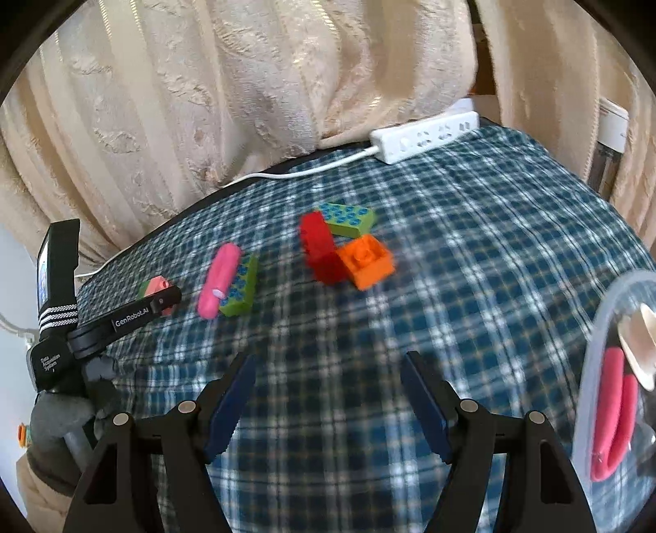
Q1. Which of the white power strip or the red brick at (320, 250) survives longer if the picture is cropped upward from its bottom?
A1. The white power strip.

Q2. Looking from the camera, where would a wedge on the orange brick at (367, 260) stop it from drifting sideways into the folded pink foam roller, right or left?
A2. Left.

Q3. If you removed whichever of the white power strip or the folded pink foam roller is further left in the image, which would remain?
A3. The white power strip.

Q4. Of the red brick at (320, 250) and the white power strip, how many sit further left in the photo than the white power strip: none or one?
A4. One.

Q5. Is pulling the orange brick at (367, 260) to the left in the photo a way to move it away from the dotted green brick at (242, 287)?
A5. No.

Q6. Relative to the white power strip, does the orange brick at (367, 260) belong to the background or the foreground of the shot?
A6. The foreground.

